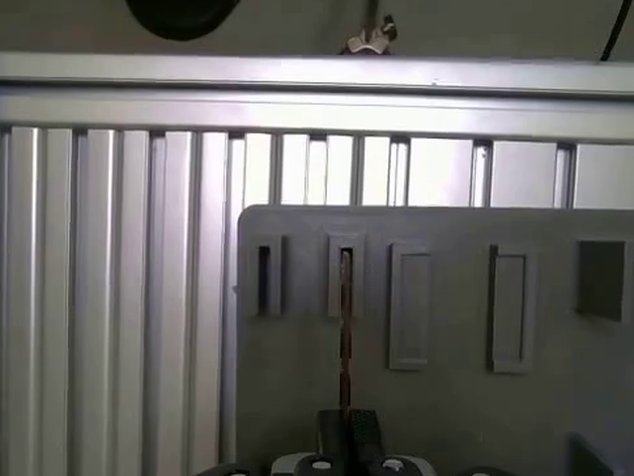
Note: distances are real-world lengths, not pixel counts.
distance from the point at (x=237, y=321) to the point at (x=297, y=63): 5 inches
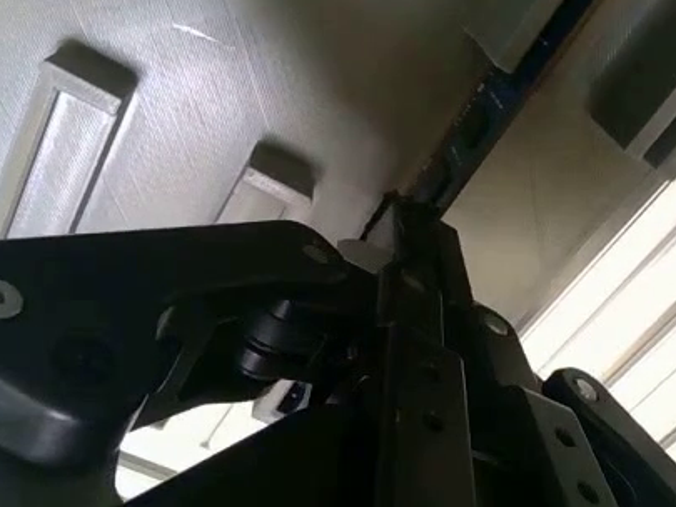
distance from the point at (x=671, y=391) to the point at (x=369, y=284): 6 inches
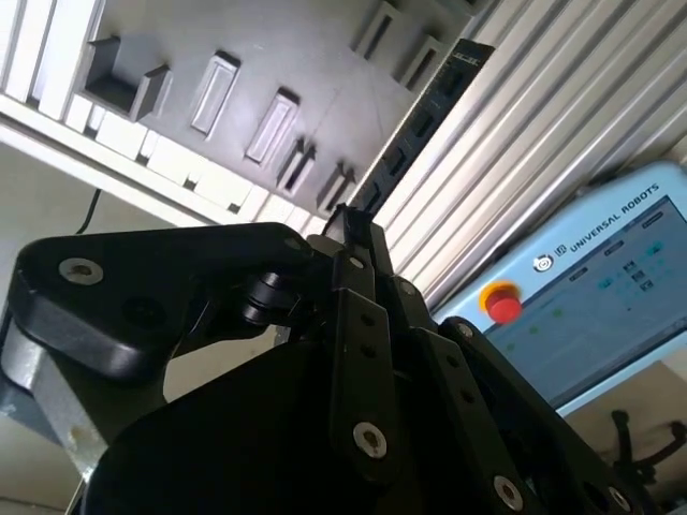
distance from the point at (x=225, y=193) to the point at (x=83, y=445): 12 inches
